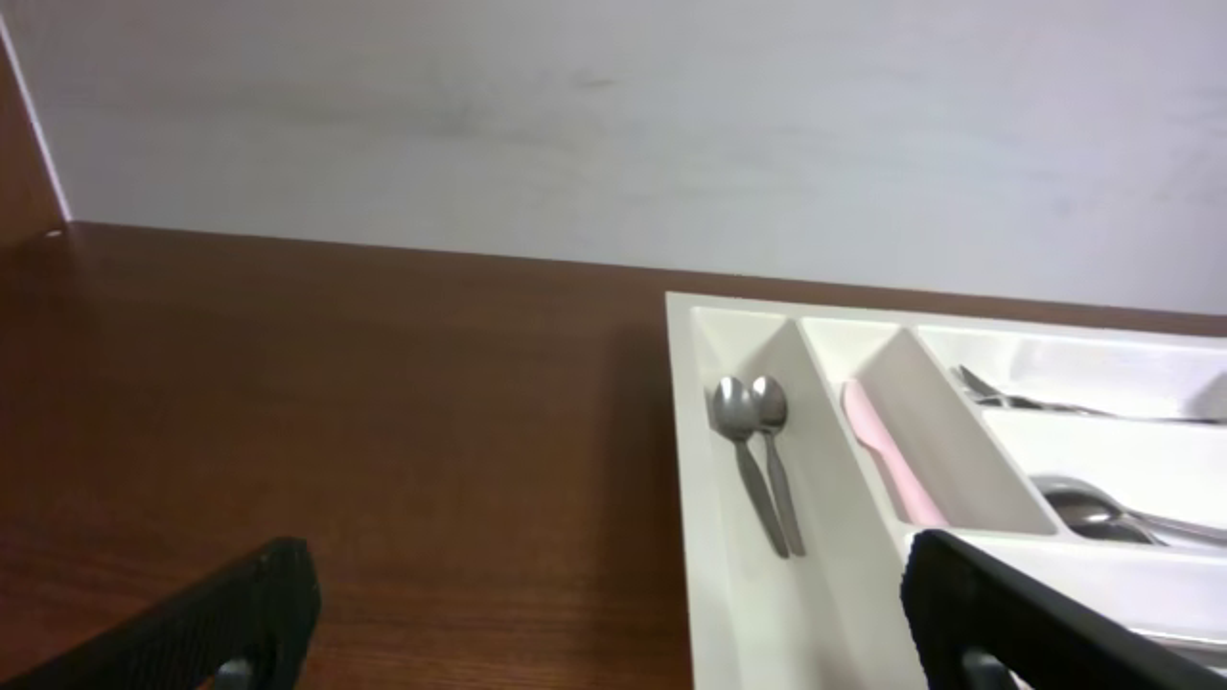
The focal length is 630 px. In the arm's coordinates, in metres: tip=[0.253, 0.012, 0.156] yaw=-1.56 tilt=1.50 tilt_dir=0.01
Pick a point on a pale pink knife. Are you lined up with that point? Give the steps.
Pale pink knife: pixel (902, 476)
Where the gripper would land if it went straight down: below the picture
Gap right in the picture ≈ 0.185 m
Gap up in the picture ≈ 0.219 m
Picture right, in the arm's axes = (cos(yaw), sin(yaw)) = (cos(-1.56), sin(-1.56)) = (0.011, -1.000)
Picture up, in the arm's axes = (-sin(yaw), cos(yaw)) = (1.000, 0.011)
Move = gap right × picture right + gap up × picture up = 0.185 × (0.011, -1.000) + 0.219 × (1.000, 0.011) = (0.221, -0.183) m
Goal = tip + move = (0.253, 0.012) + (0.221, -0.183) = (0.474, -0.171) m
Length of the move = √(0.221² + (-0.183)²) = 0.287 m
Lined up (within 0.02 m)? 0.287 ≥ 0.02, so no
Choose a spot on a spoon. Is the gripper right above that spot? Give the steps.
Spoon: pixel (1066, 491)
Where the gripper would land if it went straight down: below the picture
Gap right in the picture ≈ 0.274 m
Gap up in the picture ≈ 0.202 m
Picture right, in the arm's axes = (cos(yaw), sin(yaw)) = (cos(-1.56), sin(-1.56)) = (0.011, -1.000)
Picture up, in the arm's axes = (-sin(yaw), cos(yaw)) = (1.000, 0.011)
Move = gap right × picture right + gap up × picture up = 0.274 × (0.011, -1.000) + 0.202 × (1.000, 0.011) = (0.205, -0.272) m
Goal = tip + move = (0.253, 0.012) + (0.205, -0.272) = (0.458, -0.260) m
Length of the move = √(0.205² + (-0.272)²) = 0.341 m
Lined up (within 0.02 m)? 0.341 ≥ 0.02, so no
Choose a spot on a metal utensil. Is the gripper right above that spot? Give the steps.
Metal utensil: pixel (735, 413)
Where the gripper would land if it went straight down: below the picture
Gap right in the picture ≈ 0.088 m
Gap up in the picture ≈ 0.257 m
Picture right, in the arm's axes = (cos(yaw), sin(yaw)) = (cos(-1.56), sin(-1.56)) = (0.011, -1.000)
Picture up, in the arm's axes = (-sin(yaw), cos(yaw)) = (1.000, 0.011)
Move = gap right × picture right + gap up × picture up = 0.088 × (0.011, -1.000) + 0.257 × (1.000, 0.011) = (0.258, -0.085) m
Goal = tip + move = (0.253, 0.012) + (0.258, -0.085) = (0.511, -0.073) m
Length of the move = √(0.258² + (-0.085)²) = 0.272 m
Lined up (within 0.02 m)? 0.272 ≥ 0.02, so no
